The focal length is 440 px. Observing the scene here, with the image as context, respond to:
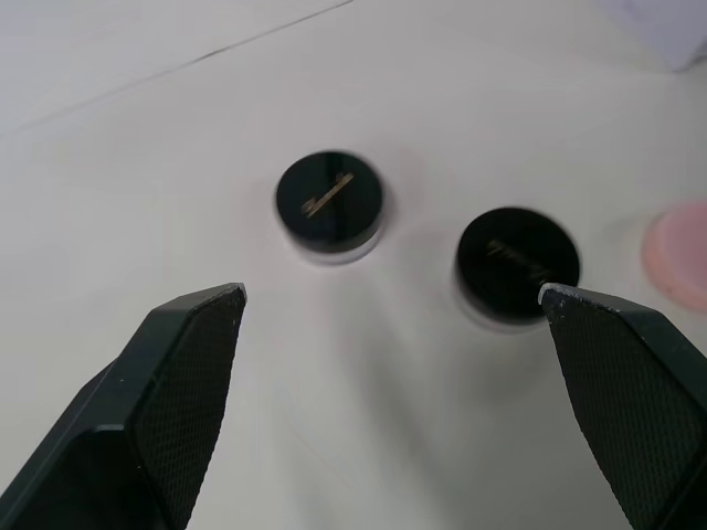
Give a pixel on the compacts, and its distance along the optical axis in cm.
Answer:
[328, 201], 19.9 cm

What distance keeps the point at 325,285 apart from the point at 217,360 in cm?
12.5

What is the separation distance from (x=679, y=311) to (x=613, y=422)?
0.467ft

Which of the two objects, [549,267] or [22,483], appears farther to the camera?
[549,267]

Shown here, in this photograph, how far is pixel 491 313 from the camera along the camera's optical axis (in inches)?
6.77

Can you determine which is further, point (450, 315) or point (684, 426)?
point (450, 315)

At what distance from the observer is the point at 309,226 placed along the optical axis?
197mm

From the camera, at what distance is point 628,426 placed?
0.070 metres

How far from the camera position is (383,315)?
0.195 metres

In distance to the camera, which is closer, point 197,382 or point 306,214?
point 197,382

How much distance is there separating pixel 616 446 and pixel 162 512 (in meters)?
0.073

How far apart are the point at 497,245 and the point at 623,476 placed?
116 mm

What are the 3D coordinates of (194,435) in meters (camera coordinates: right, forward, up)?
(-0.026, 0.070, -0.029)

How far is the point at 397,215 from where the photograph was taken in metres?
0.216

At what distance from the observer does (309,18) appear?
11.50 inches

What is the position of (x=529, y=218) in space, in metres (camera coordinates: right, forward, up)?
(0.075, 0.183, 0.018)

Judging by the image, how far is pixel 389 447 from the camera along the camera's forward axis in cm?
17.0

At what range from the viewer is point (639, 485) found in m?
0.067
